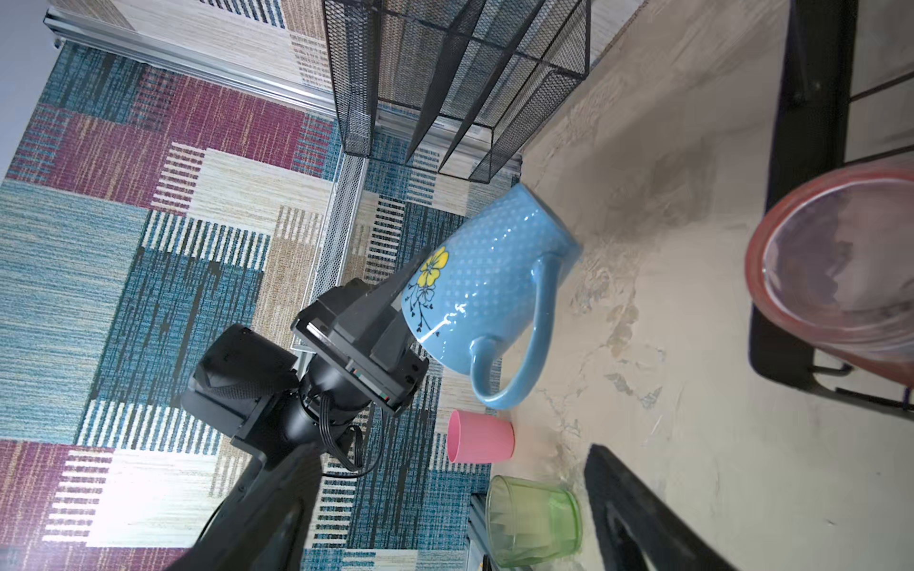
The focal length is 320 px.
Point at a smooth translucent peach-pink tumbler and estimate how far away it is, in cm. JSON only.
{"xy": [480, 435], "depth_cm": 54.0}
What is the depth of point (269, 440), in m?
0.26
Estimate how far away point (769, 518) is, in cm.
21.4
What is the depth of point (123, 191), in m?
0.60
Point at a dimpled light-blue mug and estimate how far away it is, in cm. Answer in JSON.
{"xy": [483, 286], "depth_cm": 15.4}
